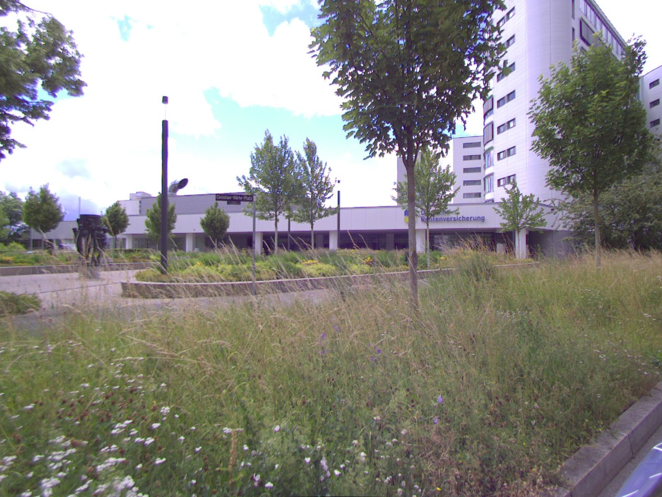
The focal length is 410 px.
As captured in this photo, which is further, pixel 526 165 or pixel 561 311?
pixel 526 165

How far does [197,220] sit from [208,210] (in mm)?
9922

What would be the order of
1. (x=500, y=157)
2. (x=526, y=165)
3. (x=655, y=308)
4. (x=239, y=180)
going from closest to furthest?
(x=655, y=308) < (x=239, y=180) < (x=526, y=165) < (x=500, y=157)

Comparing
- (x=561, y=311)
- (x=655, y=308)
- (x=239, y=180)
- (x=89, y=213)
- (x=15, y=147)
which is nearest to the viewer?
(x=561, y=311)

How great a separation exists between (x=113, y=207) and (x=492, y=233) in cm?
4015

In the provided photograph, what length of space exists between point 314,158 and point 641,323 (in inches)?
747

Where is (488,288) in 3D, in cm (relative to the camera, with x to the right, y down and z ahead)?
(292, 70, 759)

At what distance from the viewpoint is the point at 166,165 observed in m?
13.7

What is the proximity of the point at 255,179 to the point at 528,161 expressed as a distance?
3733 centimetres

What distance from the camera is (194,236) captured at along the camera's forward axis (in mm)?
53728

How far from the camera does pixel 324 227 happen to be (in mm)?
46145

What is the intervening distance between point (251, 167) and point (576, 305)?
17.8m

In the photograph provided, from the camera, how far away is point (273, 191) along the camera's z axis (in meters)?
20.5

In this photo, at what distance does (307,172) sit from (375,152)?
16.7m

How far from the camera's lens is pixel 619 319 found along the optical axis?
6.40m

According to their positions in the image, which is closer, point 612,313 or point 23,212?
point 612,313

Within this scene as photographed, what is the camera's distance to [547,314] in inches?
256

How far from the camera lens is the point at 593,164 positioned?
10.6m

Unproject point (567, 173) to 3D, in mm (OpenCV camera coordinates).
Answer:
(6890, -2106, 11853)

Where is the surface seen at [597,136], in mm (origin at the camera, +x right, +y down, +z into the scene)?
(6846, -2777, 10429)

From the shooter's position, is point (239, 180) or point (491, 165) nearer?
point (239, 180)

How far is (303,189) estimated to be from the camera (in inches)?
786

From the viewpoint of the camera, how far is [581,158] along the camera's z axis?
35.9ft
